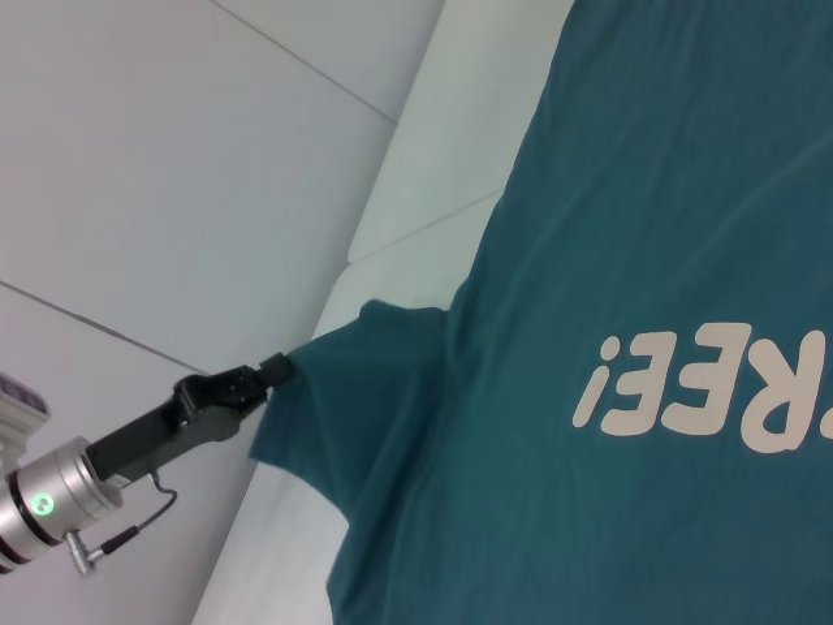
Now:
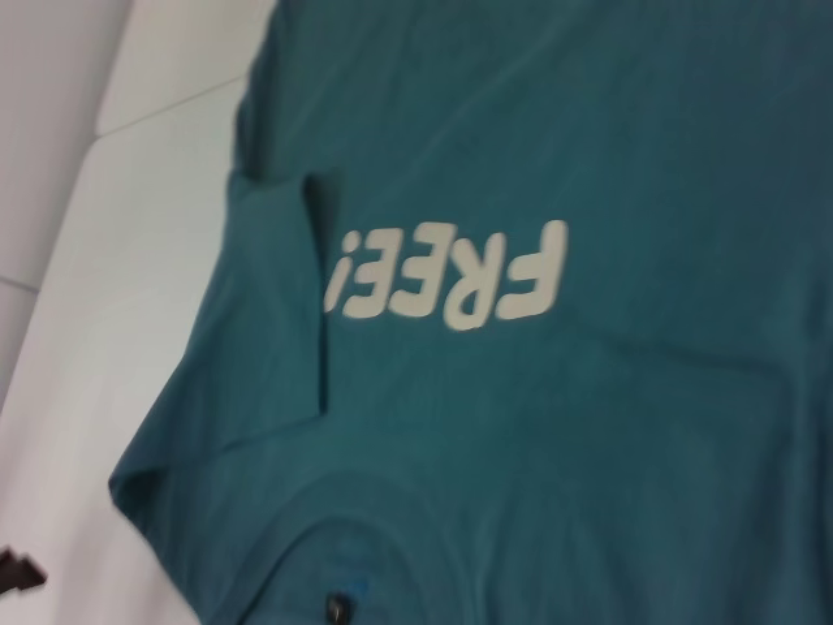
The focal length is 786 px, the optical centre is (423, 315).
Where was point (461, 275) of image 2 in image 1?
[764, 384]
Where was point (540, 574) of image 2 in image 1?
out of view
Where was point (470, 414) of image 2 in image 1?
[786, 565]
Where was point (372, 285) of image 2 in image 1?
[638, 397]
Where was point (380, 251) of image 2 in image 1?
[648, 358]
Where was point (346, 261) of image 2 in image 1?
[603, 370]
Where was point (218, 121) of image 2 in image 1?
[464, 239]
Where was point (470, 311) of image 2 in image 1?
[780, 429]
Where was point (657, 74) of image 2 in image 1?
out of view
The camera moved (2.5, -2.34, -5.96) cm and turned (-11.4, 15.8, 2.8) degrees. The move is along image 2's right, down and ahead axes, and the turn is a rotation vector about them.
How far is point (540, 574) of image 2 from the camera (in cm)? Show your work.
Match in image 1: out of view, so can't triangulate
Depth by eye ≈ 32.6 cm
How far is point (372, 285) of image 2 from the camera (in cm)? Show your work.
Match in image 1: (638, 397)
Lens distortion: small
Without the rotation = (638, 397) rotated by (11.4, -15.8, -2.8) degrees = (415, 234)
Disparity in y = 234 - 285 = -51 px
Pixels from centre = 234 - 315 = -81 px
Depth = (focal length * move down - pixels from centre * move ahead) / disparity = (786 * (-2.34) - (-81) * (-5.96)) / (-51) = (-1839.24 - 482.76) / (-51) = -2322 / (-51) = 45.5 cm
